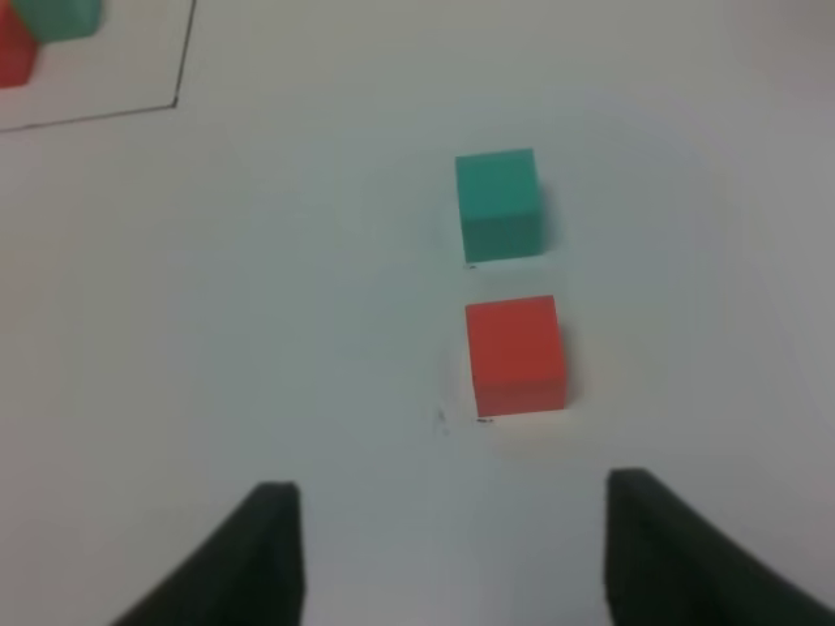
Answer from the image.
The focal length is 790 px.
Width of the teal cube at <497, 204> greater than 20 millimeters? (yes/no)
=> yes
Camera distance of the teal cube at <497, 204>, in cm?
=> 38.1
